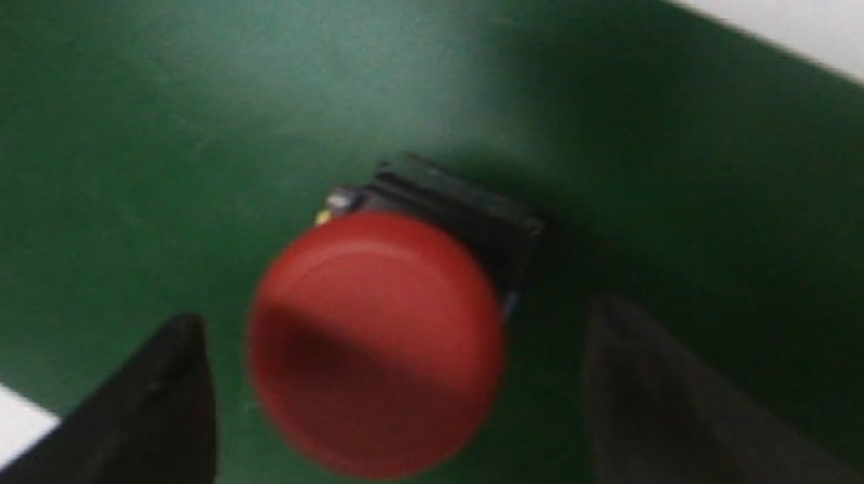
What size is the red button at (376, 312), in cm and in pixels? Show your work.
Real span: about 3.5 cm
Opposite edges: (376, 214), (376, 477)
Span in pixels = 477 - 214 = 263 px
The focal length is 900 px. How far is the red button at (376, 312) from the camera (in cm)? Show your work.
Distance = focal length * real span / span in pixels = 900 * 3.5 / 263 = 12.0 cm
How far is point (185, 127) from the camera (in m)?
0.21
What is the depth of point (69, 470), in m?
0.08
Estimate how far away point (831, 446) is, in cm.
18.9
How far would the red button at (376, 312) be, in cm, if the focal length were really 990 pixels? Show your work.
Distance = focal length * real span / span in pixels = 990 * 3.5 / 263 = 13.2 cm
